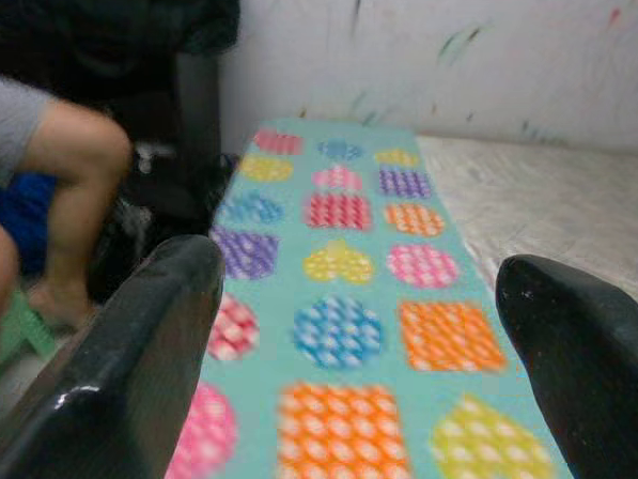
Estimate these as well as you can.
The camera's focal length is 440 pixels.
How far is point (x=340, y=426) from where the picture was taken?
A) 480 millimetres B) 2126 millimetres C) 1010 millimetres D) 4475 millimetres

A) 480 millimetres

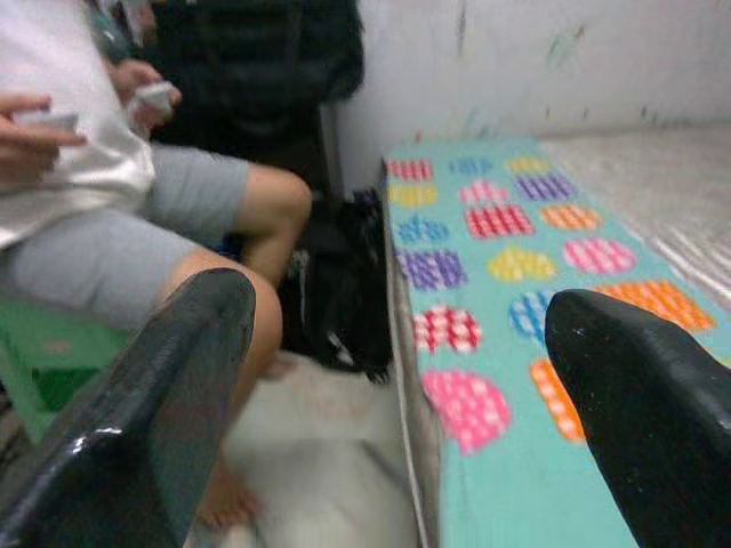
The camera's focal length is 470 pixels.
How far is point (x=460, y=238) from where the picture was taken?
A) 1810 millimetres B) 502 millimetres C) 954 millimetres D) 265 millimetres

C) 954 millimetres

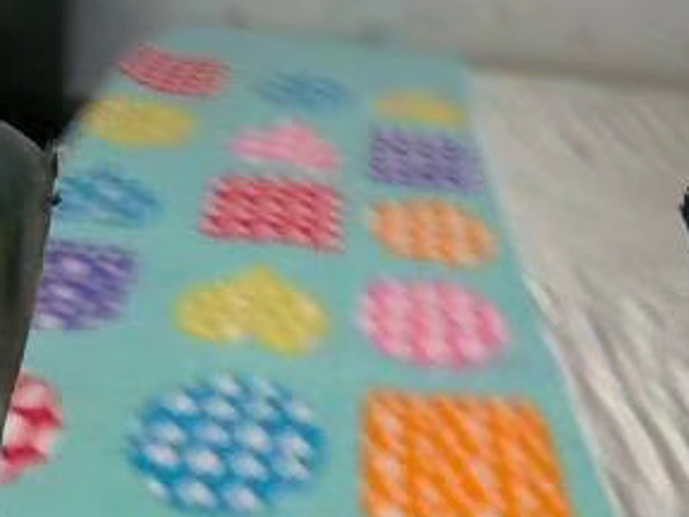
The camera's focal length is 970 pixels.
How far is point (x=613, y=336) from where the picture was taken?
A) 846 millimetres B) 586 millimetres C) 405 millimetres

A) 846 millimetres

